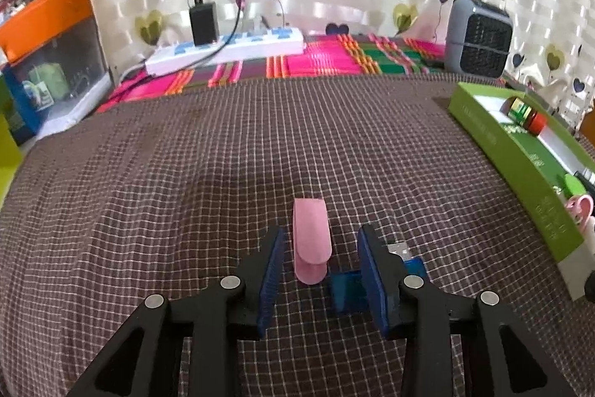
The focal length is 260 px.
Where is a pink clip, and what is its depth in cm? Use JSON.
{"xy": [311, 243], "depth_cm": 12.3}
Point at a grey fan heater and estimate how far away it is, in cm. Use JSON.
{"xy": [479, 29], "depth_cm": 27.7}
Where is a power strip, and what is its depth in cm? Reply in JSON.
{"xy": [276, 42], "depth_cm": 34.3}
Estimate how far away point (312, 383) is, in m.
0.090
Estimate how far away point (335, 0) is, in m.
0.393
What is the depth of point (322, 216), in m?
0.136
